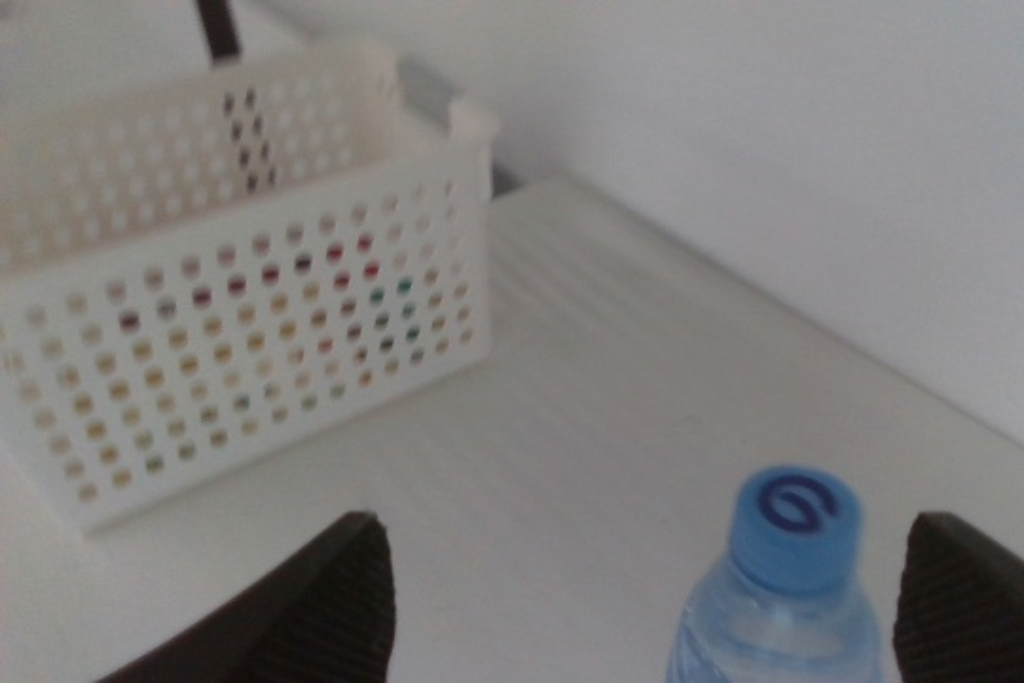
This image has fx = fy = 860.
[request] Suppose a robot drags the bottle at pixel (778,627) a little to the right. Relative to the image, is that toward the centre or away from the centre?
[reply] Away from the centre
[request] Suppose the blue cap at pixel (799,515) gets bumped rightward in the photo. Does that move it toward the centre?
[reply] No
